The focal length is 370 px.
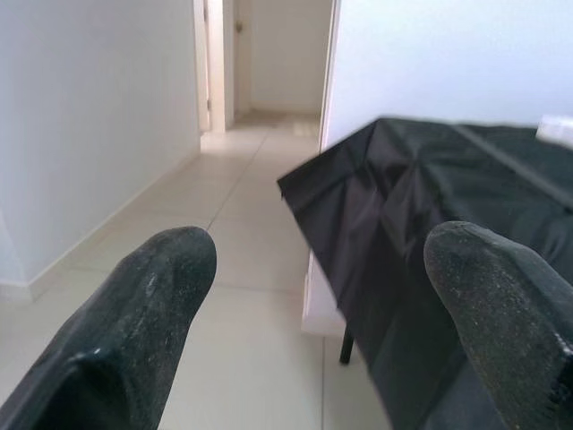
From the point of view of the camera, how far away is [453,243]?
0.089 m

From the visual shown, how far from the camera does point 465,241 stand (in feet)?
0.283

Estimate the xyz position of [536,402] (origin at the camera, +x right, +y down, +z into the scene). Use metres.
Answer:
(0.041, 0.032, 0.062)

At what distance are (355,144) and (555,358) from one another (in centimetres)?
73.4

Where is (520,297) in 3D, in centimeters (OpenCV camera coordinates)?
(4.2, 1.5, 6.7)

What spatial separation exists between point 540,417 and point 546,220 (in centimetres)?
34.3

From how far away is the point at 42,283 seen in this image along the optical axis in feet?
4.122

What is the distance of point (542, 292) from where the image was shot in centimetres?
6.5

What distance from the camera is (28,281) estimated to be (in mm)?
1208

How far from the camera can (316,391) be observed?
0.969 meters

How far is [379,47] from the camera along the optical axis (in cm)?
76.6

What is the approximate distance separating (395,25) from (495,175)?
45.0 centimetres

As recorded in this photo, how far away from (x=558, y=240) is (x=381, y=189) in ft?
0.954

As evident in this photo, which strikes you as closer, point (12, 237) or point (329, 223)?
point (329, 223)

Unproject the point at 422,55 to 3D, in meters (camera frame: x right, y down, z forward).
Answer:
(0.274, -0.336, 0.765)

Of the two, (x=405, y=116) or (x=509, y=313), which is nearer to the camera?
(x=509, y=313)

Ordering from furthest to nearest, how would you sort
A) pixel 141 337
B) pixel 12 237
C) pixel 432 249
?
pixel 12 237 → pixel 432 249 → pixel 141 337

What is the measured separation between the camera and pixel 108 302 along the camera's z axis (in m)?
0.065

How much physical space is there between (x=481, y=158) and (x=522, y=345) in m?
0.528

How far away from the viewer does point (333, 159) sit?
79.5cm

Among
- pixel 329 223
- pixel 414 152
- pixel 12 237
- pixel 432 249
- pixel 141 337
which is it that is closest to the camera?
pixel 141 337

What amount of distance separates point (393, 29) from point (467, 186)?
1.588 feet
